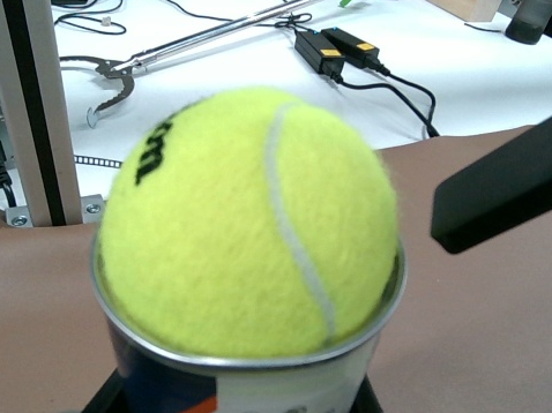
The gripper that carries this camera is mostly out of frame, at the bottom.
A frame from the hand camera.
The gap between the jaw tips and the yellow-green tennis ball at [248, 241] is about 10.0 cm.
